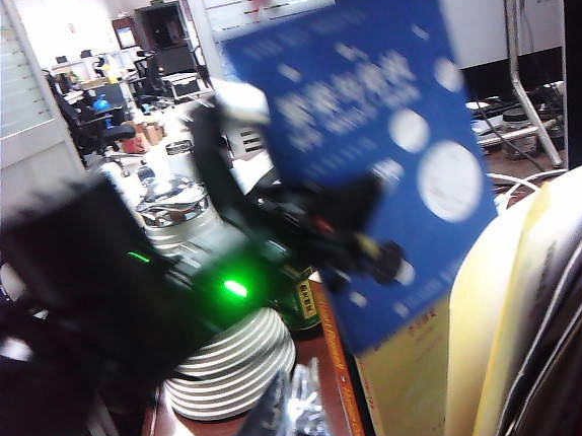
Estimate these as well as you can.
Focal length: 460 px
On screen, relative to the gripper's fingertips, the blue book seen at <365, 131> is higher.
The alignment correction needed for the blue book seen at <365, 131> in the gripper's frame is 27 millimeters to the right and 32 millimeters down.
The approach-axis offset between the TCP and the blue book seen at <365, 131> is 207 millimeters.
